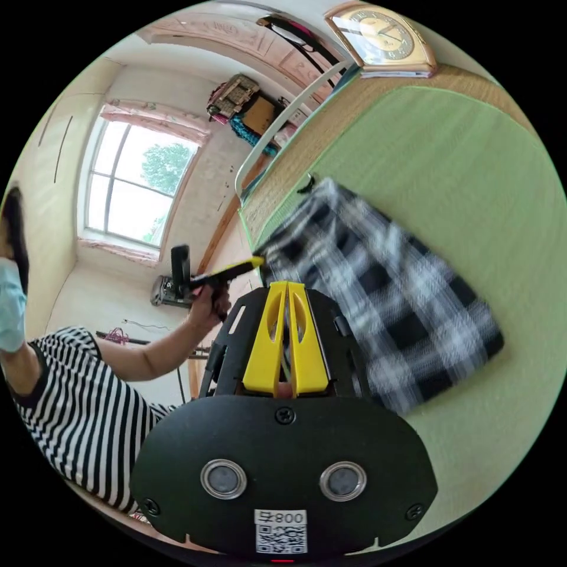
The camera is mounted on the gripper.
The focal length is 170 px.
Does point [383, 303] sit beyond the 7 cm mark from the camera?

Yes

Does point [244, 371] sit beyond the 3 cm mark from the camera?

Yes

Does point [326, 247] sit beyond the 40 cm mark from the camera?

No

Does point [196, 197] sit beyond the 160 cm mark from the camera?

Yes

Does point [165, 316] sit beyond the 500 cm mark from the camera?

No

